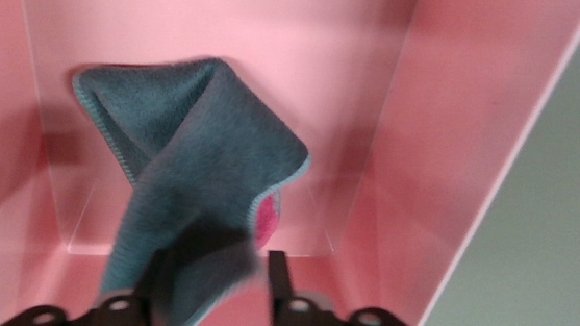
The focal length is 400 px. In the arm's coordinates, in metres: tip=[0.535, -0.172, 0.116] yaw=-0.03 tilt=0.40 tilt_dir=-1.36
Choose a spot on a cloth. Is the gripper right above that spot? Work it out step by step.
Cloth: pixel (192, 179)
Where the gripper would land: (222, 274)
Gap right in the picture ≈ -0.011 m
Gap up in the picture ≈ 0.022 m
Picture right, in the arm's axes = (cos(yaw), sin(yaw)) = (cos(-0.03), sin(-0.03)) = (1.000, -0.030)
Picture up, in the arm's axes = (-sin(yaw), cos(yaw)) = (0.030, 1.000)
Move = gap right * picture right + gap up * picture up = -0.011 * (1.000, -0.030) + 0.022 * (0.030, 1.000) = (-0.010, 0.022) m
Goal = tip + move = (0.535, -0.172) + (-0.010, 0.022) = (0.525, -0.150) m
Distance to move = sqrt((-0.010)^2 + 0.022^2) = 0.024 m
Lined up (within 0.02 m)? 0.024 >= 0.02, so no
